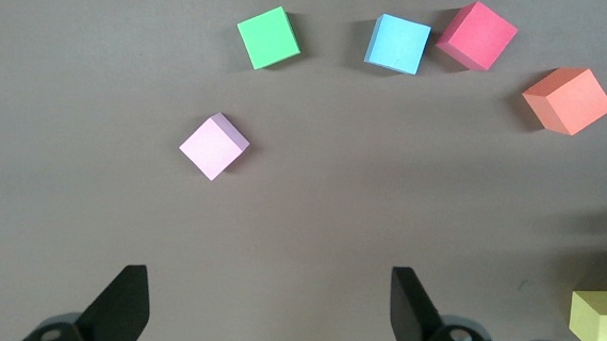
end effector tip to the green block seen at (266, 33) distance (cm): 39.5
the pink cube seen at (477, 34) offset from fingertips (cm; use signs: + is left and up and forward): [-23.1, 15.4, 35.0]
gripper lateral delta to the blue block seen at (399, 39) (cm; count left as positive): -13.8
wrist image vertical delta from the tool axis to the blue block seen at (399, 39) (cm; use signs: + is up): 14.8
the blue block seen at (399, 39) approach-axis distance ahead of gripper (cm): 35.6
